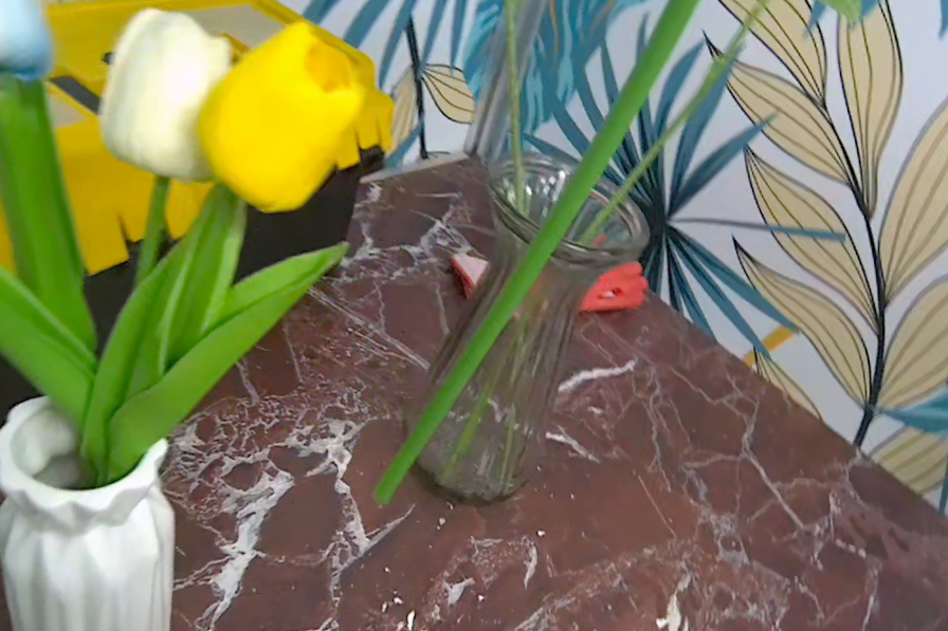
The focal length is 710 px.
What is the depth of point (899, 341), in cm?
72.8
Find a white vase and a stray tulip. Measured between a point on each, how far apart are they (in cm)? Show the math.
White vase: at (87, 545), depth ~ 24.5 cm
Stray tulip: at (285, 106), depth ~ 18.0 cm
Gap across the image ~ 14.5 cm
Depth gap = 24.5 - 18.0 = 6.5 cm
Distance = sqrt(gap across the image**2 + depth gap**2) = sqrt(14.5**2 + 6.5**2) = 15.9 cm
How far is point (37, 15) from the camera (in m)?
0.20
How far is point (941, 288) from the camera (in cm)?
68.8
